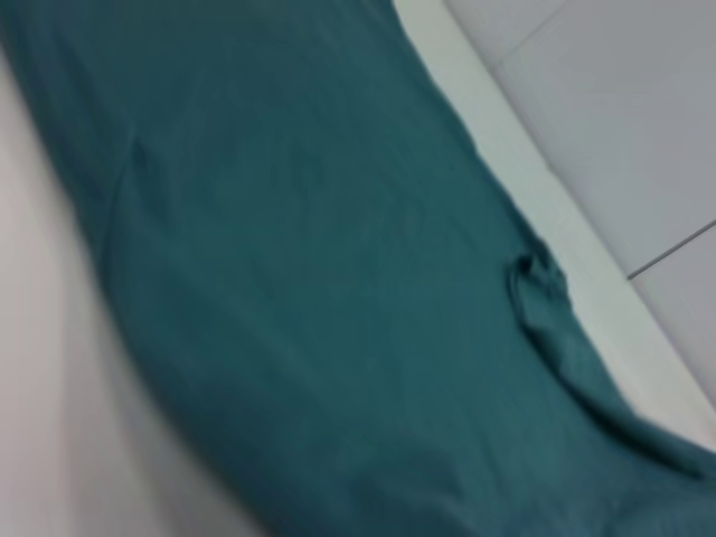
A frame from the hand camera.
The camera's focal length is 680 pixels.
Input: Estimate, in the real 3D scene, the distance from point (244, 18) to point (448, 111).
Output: 28.8 cm.
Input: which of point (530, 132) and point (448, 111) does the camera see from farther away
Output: Point (530, 132).
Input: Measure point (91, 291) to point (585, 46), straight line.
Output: 89.6 cm.
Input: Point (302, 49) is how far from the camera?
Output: 50.5 cm.
